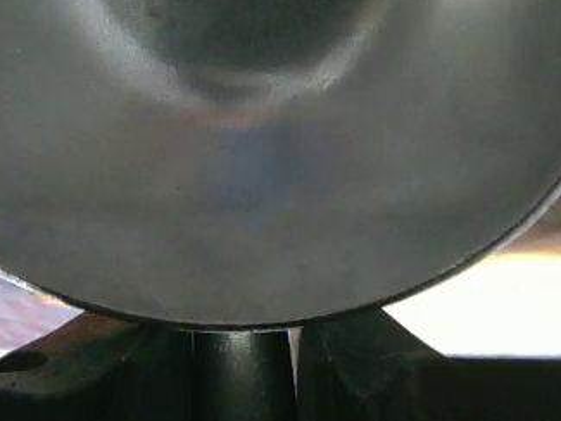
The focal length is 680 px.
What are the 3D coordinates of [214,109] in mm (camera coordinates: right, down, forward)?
(-11, -17, 111)

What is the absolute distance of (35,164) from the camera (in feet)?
0.307

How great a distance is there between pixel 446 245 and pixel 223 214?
0.111 ft

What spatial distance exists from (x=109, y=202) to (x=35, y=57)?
2.3 centimetres

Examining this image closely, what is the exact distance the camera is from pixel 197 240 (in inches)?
3.94

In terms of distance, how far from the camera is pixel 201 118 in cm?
11.0

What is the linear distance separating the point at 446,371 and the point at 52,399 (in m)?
0.020

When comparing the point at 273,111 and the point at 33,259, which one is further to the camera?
the point at 273,111

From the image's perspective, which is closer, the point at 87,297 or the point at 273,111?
the point at 87,297

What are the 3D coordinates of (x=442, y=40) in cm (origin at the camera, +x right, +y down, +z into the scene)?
(2.3, -2.4, 9.5)

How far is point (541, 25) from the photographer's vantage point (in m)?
0.082

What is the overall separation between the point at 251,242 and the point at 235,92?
27mm

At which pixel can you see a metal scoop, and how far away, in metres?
(228, 4), 0.105 metres

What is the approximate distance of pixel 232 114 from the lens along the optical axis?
0.112 meters

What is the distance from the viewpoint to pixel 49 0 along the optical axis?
0.317 ft

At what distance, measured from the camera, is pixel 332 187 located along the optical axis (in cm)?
10.3

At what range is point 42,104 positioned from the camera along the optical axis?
0.096 meters
